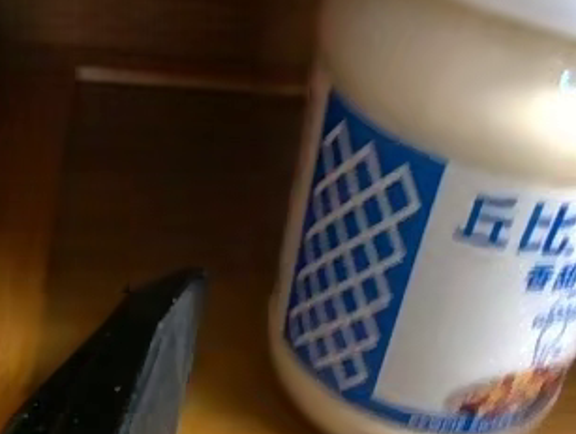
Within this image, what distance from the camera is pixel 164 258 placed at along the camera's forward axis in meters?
0.169

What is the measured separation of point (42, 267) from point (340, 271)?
0.080 meters

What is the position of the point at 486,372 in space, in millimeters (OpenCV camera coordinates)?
(30, 23, 107)

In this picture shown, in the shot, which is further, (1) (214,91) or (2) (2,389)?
(1) (214,91)

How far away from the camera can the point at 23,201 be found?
0.588ft

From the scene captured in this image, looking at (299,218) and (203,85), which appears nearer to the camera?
(299,218)

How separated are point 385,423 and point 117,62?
15.6 cm

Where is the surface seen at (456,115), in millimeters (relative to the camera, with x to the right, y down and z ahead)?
(20, -12, 87)

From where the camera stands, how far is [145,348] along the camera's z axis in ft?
0.286

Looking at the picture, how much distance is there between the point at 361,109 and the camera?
0.314 feet

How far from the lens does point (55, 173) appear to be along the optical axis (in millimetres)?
190

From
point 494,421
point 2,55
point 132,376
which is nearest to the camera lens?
point 132,376

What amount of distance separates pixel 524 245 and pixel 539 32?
0.027m

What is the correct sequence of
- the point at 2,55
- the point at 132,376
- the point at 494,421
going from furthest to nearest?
the point at 2,55 → the point at 494,421 → the point at 132,376

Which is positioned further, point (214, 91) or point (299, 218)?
point (214, 91)

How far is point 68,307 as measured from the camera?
0.153 meters

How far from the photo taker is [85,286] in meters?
0.159

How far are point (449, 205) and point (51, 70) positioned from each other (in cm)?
16.7

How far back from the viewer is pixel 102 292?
158 millimetres

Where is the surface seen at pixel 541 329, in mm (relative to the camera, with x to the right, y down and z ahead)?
(37, 16, 103)

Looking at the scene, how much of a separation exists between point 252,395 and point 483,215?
0.062m

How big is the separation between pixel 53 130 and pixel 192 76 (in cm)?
5.0

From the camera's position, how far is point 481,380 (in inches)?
4.25
